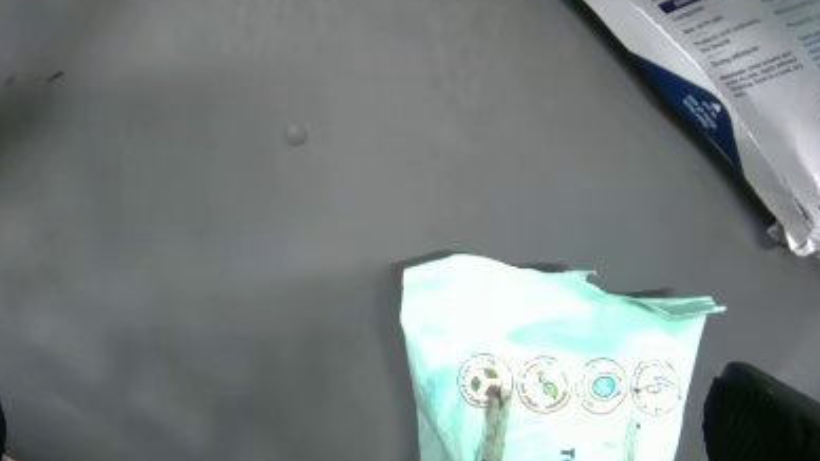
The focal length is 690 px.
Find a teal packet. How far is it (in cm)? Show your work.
Position in the image: (550, 360)
Edge pixels: (417, 399), (685, 399)
Span in pixels = 685 - 417 = 268 px
Real span ≈ 7.3 cm
Distance from the camera = focal length × real span / span in pixels = 690 × 7.3 / 268 = 18.8 cm
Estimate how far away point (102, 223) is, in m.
0.191
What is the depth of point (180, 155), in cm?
18.9
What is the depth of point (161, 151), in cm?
18.8
